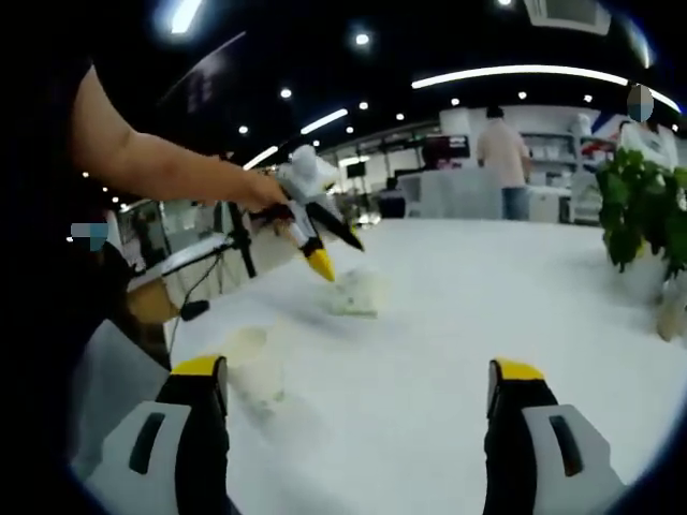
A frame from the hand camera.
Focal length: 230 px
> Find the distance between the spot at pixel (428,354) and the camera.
0.281 m.
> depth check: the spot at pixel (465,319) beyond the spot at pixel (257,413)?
Yes.
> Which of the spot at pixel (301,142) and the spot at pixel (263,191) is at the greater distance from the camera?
The spot at pixel (301,142).
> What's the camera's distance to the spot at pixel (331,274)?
0.301 m.
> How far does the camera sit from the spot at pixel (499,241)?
0.635 m.
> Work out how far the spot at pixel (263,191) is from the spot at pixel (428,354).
0.333 m.
